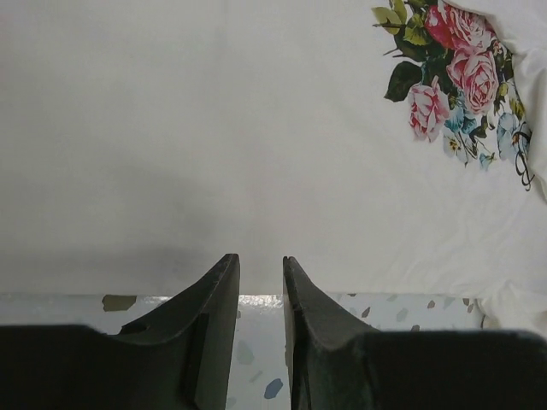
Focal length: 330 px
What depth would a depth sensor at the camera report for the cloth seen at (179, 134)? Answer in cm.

19.1

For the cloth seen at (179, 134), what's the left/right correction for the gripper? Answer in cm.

4.8 left

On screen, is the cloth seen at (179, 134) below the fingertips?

no

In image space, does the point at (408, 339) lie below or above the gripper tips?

below

